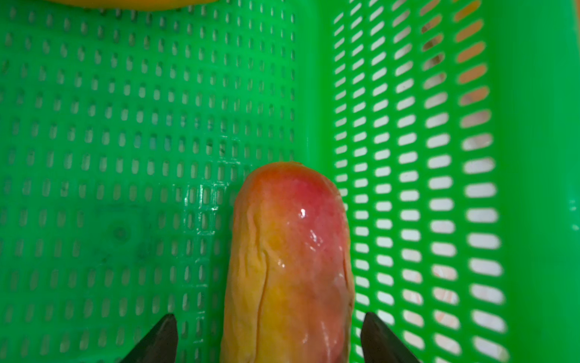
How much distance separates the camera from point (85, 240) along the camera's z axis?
10.4 centimetres

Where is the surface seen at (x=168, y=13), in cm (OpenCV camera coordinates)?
(-6.5, -8.3, 13.0)

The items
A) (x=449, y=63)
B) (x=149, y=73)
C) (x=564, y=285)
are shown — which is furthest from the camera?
(x=149, y=73)

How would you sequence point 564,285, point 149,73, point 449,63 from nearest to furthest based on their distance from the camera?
point 564,285 → point 449,63 → point 149,73

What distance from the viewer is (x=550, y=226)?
0.08 m

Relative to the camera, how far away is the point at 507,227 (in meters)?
0.08

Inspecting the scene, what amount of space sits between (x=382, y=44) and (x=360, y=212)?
78mm

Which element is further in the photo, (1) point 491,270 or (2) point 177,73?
(2) point 177,73

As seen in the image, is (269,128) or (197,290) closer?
(197,290)

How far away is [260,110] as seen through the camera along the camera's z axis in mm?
146

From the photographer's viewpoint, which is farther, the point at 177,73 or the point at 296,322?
the point at 177,73

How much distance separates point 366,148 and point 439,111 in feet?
0.12

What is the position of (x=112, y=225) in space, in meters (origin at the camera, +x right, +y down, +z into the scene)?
(-0.082, 0.019, 0.109)

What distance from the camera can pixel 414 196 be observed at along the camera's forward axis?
0.11 m

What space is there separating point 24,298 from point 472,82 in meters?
0.19

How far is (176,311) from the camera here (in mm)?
115

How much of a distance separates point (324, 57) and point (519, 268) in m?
0.13

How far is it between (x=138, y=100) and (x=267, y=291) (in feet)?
0.34

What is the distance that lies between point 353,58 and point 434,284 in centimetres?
11.1

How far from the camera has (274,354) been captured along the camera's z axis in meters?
0.09

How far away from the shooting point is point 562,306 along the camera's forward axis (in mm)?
72

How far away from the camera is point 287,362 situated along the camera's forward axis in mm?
86

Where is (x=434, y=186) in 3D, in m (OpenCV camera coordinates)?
(0.056, 0.002, 0.103)
